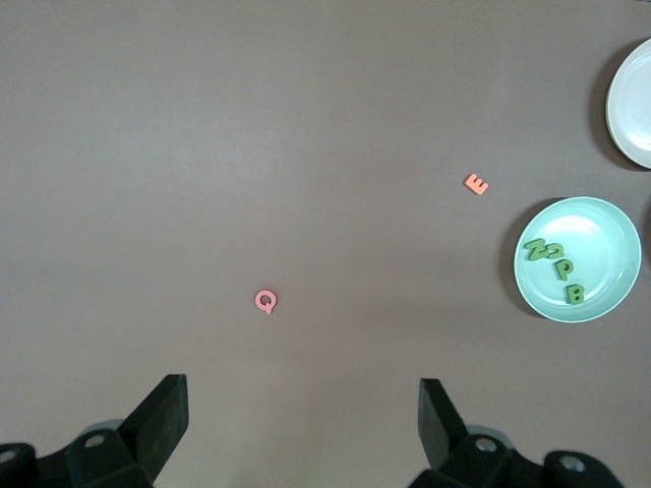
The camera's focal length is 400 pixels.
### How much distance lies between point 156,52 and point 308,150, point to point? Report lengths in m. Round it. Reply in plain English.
The estimated distance from point 308,150 to point 156,52 is 0.27 m.

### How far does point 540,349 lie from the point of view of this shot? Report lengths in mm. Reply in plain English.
In this image, the depth of point 540,349 is roughly 650 mm.

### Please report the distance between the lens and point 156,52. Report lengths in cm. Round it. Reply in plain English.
The estimated depth of point 156,52 from the camera is 58 cm.

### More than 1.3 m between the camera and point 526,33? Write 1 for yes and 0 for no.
0

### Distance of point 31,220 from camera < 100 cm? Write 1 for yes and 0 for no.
1

